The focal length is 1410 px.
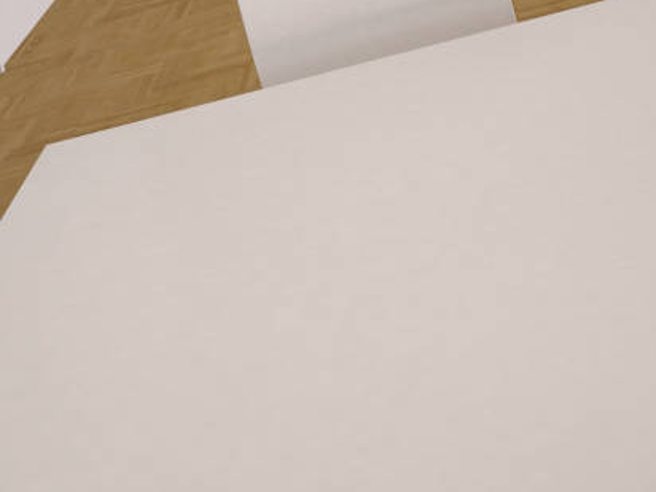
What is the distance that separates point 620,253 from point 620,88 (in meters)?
0.43

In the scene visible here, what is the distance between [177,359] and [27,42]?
187 inches

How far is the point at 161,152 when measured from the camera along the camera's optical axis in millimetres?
2096

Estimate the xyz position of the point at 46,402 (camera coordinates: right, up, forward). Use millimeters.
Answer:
(-299, -165, 1506)

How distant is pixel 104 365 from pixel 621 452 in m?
0.61

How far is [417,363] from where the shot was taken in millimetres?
1365

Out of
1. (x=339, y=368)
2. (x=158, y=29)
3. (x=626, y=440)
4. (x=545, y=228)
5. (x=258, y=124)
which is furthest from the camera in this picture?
(x=158, y=29)

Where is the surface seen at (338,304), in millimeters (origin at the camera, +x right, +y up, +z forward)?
(10, -62, 1515)

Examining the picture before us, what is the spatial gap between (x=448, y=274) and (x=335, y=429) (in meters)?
0.27

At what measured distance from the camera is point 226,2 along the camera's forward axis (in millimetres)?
5620

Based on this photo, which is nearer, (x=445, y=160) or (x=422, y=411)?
(x=422, y=411)

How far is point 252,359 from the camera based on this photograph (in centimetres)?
146

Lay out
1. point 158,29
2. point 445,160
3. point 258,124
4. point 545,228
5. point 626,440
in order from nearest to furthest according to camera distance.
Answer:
1. point 626,440
2. point 545,228
3. point 445,160
4. point 258,124
5. point 158,29

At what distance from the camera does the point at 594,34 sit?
2.01 metres

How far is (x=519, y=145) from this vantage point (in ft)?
5.72

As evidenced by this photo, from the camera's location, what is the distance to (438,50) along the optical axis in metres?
2.14

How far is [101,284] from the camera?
68.3 inches

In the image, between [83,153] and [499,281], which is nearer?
[499,281]

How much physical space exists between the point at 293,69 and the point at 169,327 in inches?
42.3

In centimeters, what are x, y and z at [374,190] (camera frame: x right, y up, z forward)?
(6, 7, 175)

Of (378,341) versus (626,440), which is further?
(378,341)

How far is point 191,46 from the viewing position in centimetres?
519

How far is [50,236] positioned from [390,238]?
0.54m
